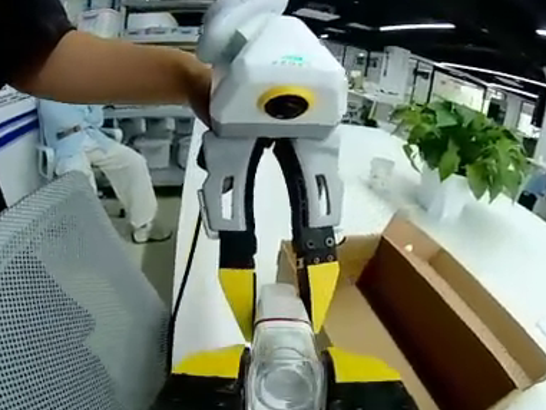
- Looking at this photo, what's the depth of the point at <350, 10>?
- 4.54 meters
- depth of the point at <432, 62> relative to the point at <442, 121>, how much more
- 4.34 meters
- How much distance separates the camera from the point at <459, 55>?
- 4.57 meters
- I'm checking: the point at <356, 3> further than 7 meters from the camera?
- no
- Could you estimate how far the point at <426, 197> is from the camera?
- 0.73 meters
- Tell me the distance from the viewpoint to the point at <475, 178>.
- 0.57 meters
